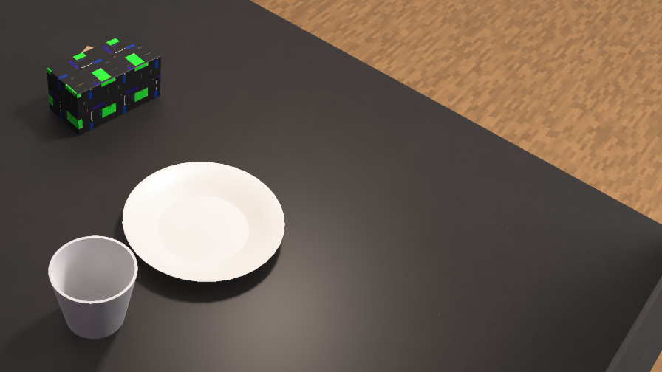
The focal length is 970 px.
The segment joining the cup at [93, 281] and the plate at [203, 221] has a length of 0.162 meters.
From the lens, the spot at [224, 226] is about 1.173 meters away.
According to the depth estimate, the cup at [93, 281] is 1.068 meters from the camera.
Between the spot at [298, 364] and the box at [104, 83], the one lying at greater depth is the box at [104, 83].
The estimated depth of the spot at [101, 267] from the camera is 1.058 meters.
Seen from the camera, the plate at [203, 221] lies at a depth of 1.173 meters.
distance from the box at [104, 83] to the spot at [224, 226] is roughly 0.243 meters
